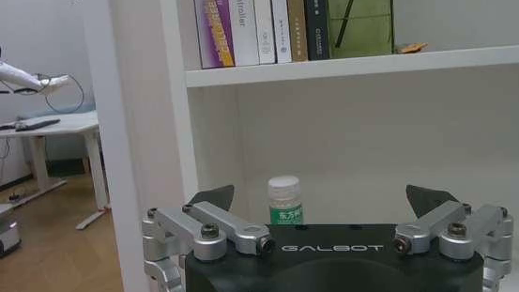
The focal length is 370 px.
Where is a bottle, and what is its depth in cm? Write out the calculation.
Location: (284, 187)
Edges: (270, 201), (300, 199)
Size in pixels = sqrt((300 - 270)**2 + (201 - 199)**2) = 30 px
Physical size ~ 3.6 cm
Depth = focal length * physical size / size in pixels = 370 * 3.6 / 30 = 44.4 cm
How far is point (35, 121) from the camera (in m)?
3.036
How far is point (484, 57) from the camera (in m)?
0.392
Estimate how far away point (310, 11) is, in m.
0.445
